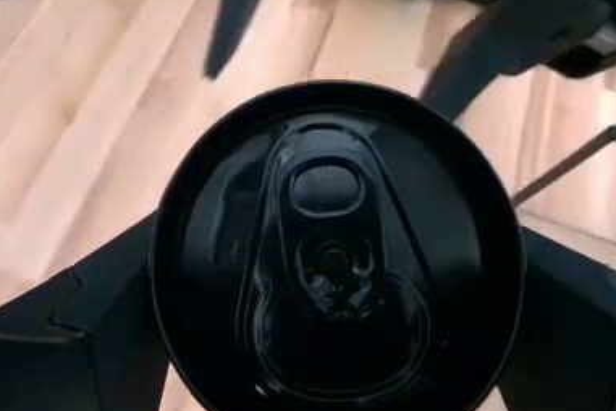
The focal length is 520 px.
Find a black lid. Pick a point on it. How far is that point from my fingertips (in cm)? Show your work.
Where the fingertips would meet: pixel (329, 222), depth ≈ 10.9 cm
Black lid: pixel (337, 245), depth ≈ 8.1 cm
Forward = object depth - fingertip depth = 8.1 - 10.9 = -2.8 cm
Right of the fingertips ≈ -0.1 cm
Down from the fingertips ≈ -0.1 cm
Straight-line distance = √(forward² + right² + down²) = √((-2.8)² + (-0.1)² + (-0.1)²) = 2.8 cm
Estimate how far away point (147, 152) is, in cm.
46.1
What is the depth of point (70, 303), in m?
0.06
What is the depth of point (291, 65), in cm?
51.3
